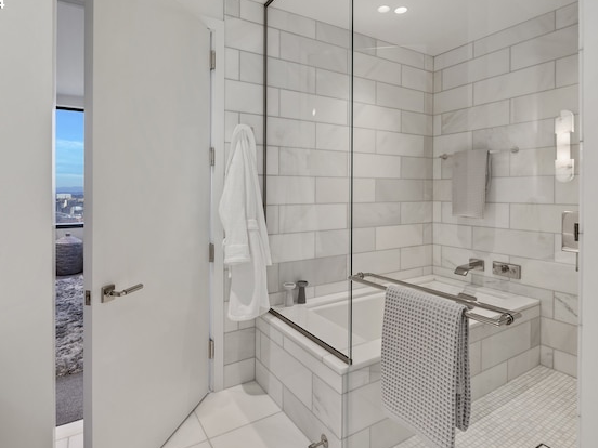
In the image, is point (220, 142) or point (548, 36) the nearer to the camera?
point (548, 36)

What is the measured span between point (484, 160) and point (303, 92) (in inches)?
42.4

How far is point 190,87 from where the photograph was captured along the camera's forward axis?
1785 mm

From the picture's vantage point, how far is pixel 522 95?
916mm

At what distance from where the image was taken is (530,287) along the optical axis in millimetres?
935

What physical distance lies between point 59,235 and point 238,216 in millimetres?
3184

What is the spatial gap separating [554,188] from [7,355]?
5.76 feet

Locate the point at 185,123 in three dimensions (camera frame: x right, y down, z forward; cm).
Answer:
(-59, -52, 177)

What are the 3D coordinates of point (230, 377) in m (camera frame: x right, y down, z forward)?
(-0.43, 0.96, 2.10)

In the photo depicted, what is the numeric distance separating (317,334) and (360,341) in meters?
0.30

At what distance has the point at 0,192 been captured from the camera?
1123 millimetres

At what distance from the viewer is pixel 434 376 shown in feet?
3.41

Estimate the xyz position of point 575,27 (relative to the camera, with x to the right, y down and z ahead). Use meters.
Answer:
(0.65, -0.46, 0.78)

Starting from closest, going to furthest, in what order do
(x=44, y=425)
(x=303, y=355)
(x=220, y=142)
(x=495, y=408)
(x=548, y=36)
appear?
1. (x=548, y=36)
2. (x=495, y=408)
3. (x=44, y=425)
4. (x=303, y=355)
5. (x=220, y=142)

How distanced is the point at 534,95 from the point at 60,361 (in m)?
2.96

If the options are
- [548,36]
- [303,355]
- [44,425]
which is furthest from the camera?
[303,355]

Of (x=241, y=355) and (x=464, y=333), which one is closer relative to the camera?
(x=464, y=333)

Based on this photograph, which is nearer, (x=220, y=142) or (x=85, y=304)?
(x=85, y=304)

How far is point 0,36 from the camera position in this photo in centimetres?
112

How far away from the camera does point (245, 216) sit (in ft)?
5.92

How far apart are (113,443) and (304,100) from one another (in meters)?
1.77

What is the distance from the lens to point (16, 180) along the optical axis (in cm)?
115

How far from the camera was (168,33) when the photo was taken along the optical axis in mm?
1609
